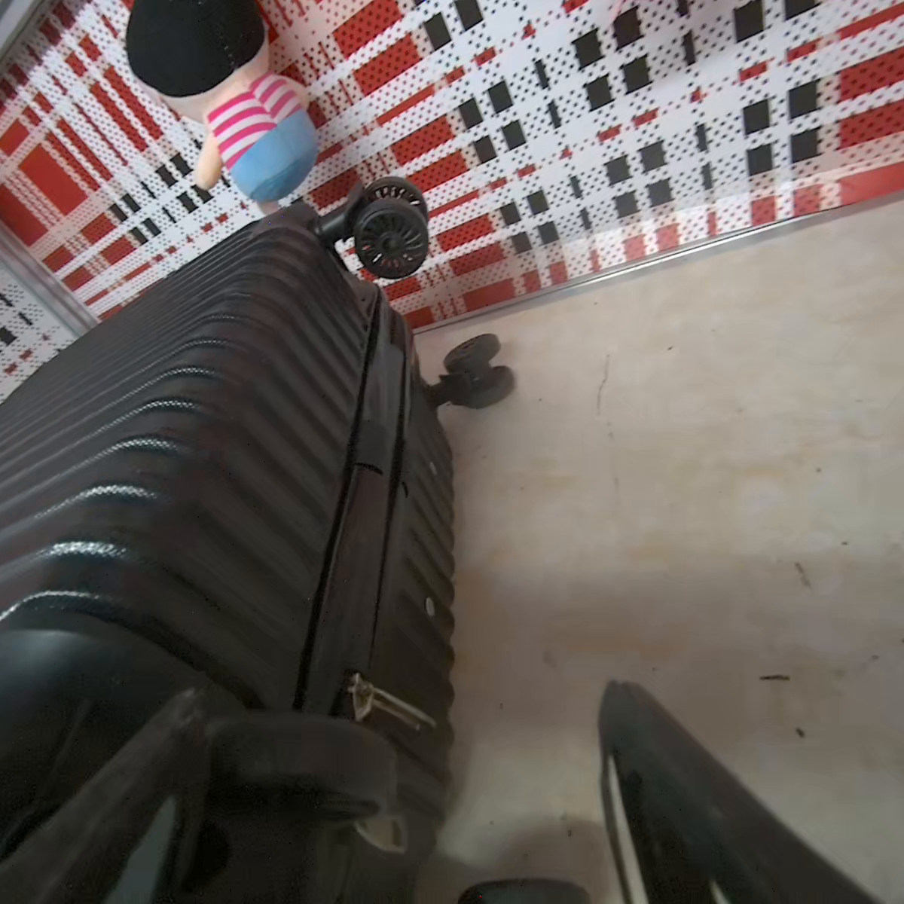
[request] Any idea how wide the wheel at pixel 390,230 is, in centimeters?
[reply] roughly 4.9 cm
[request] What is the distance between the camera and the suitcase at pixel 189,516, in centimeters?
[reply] 17.0 cm.
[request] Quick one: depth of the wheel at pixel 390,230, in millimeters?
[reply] 339 mm from the camera.
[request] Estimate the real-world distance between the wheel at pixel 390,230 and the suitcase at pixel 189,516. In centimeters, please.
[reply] About 24.0 cm, straight-line.
